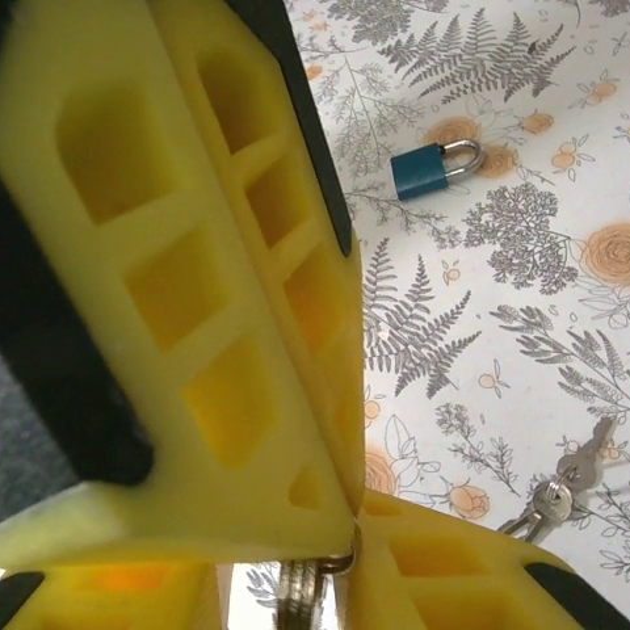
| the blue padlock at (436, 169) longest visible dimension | 0.063 m |
